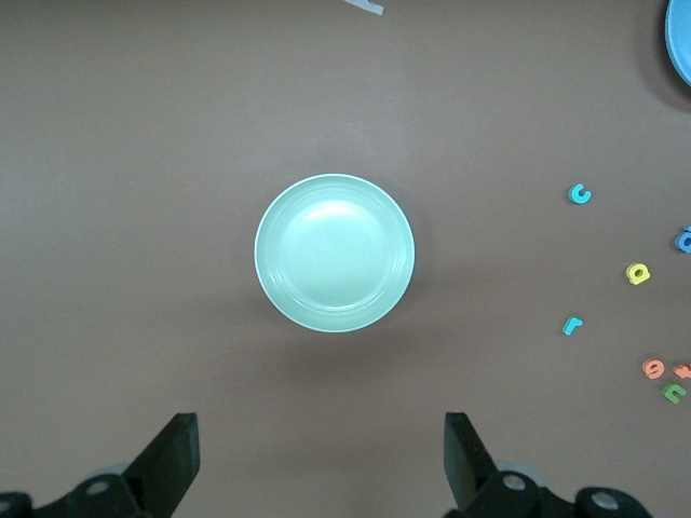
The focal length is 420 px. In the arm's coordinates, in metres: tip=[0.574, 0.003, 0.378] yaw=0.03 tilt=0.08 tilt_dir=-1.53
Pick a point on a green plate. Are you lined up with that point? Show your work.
Green plate: at (335, 247)
Where the gripper would land: (340, 264)
Offset right in the image ≈ -0.006 m
Offset up in the image ≈ 0.022 m
Image right, in the arm's axes = (cos(yaw), sin(yaw)) = (cos(0.03), sin(0.03)) = (1.000, 0.030)
Image up, in the arm's axes = (-sin(yaw), cos(yaw)) = (-0.030, 1.000)
Move = offset right × image right + offset up × image up = -0.006 × (1.000, 0.030) + 0.022 × (-0.030, 1.000) = (-0.007, 0.022) m
Goal = tip + move = (0.574, 0.003) + (-0.007, 0.022) = (0.567, 0.025) m
Length of the move = √((-0.007)² + 0.022²) = 0.023 m
Lined up (within 0.02 m)? 0.023 ≥ 0.02, so no
